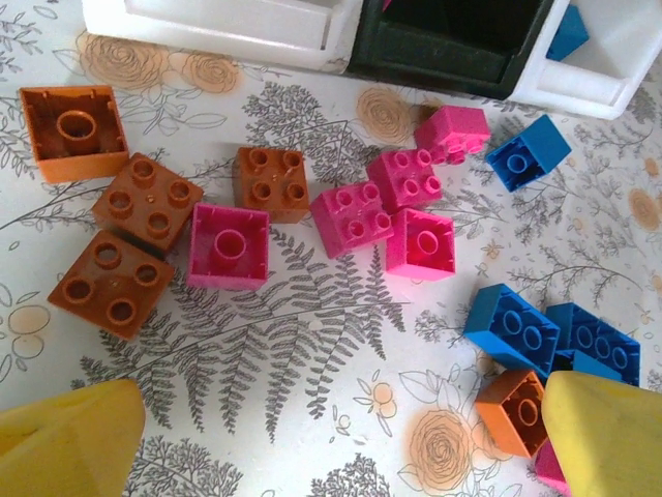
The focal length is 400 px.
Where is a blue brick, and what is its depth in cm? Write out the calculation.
Position in the image: (528, 157)
Opposite edges: (516, 136), (543, 175)
Size in the image = √((543 - 516)² + (175 - 136)²) = 47 px
Real size ≈ 3.1 cm
Distance from the camera = focal length × real size / size in the image = 400 × 3.1 / 47 = 26.4 cm
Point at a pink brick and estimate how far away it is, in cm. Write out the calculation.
Position in the image: (229, 258)
Opposite edges: (226, 287), (233, 208)
Size in the image = √((233 - 226)² + (287 - 208)²) = 79 px
Real size ≈ 3.4 cm
Distance from the camera = focal length × real size / size in the image = 400 × 3.4 / 79 = 17.2 cm
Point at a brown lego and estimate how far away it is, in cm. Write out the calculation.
Position in the image: (270, 183)
Opposite edges: (233, 183), (306, 187)
Size in the image = √((306 - 233)² + (187 - 183)²) = 73 px
Real size ≈ 3.5 cm
Distance from the camera = focal length × real size / size in the image = 400 × 3.5 / 73 = 19.2 cm
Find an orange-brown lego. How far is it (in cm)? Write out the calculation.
Position in the image: (74, 126)
Opposite edges: (66, 87), (86, 178)
Size in the image = √((86 - 66)² + (178 - 87)²) = 93 px
Real size ≈ 3.5 cm
Distance from the camera = focal length × real size / size in the image = 400 × 3.5 / 93 = 15.1 cm
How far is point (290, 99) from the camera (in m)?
0.23
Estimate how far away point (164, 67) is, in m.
0.20
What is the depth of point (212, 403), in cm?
16.9
